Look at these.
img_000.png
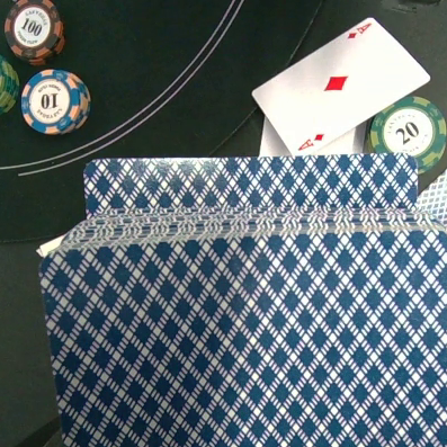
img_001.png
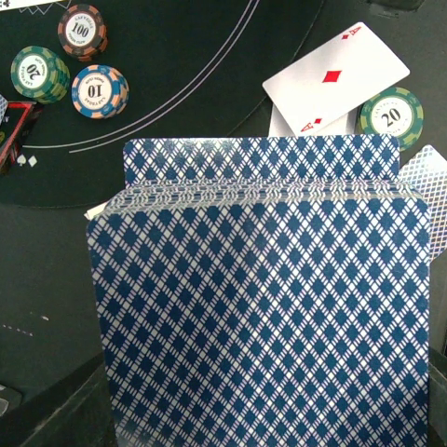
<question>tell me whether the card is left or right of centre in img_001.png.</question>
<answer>Right.</answer>
